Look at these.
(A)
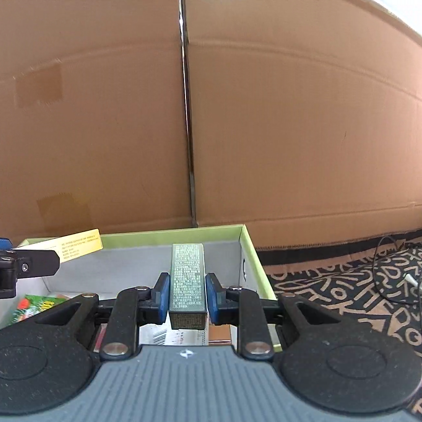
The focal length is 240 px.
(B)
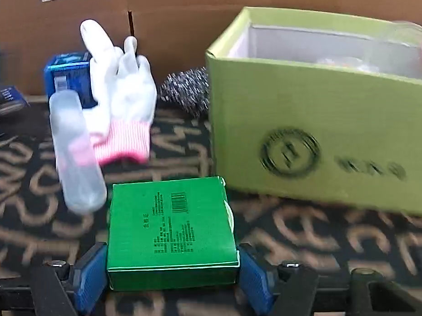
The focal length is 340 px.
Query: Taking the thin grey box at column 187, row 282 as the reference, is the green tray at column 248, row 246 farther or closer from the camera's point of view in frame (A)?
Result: farther
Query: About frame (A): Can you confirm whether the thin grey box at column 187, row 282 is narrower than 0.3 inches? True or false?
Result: false
